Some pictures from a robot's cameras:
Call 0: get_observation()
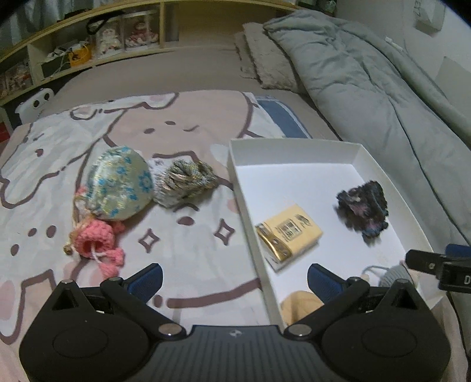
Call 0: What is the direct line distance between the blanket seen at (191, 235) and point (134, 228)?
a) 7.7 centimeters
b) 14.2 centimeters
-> a
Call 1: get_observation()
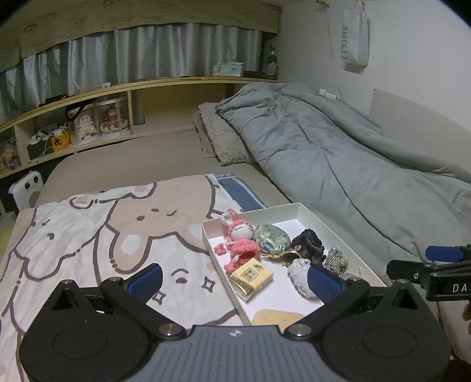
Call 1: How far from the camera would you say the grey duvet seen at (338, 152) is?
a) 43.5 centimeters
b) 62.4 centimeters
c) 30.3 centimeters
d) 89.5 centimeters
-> b
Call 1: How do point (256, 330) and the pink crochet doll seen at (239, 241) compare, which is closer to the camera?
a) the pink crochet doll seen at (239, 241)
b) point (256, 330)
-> b
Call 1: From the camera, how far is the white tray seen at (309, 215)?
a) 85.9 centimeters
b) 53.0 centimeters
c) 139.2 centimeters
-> b
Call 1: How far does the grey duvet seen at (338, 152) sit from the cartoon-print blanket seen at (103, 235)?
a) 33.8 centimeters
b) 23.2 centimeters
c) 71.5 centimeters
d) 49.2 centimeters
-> c
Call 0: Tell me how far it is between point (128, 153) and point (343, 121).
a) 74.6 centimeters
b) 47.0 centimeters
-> b
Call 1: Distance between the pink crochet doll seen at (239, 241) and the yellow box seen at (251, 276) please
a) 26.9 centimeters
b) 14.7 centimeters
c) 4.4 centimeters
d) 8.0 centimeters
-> d
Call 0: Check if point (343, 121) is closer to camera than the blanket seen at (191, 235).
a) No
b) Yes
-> a
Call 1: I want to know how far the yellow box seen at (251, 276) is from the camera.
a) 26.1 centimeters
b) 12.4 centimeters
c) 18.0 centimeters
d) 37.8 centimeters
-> d
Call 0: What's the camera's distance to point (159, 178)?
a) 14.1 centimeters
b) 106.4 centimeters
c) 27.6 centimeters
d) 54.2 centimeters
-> c
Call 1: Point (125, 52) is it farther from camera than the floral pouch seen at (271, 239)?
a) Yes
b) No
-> a
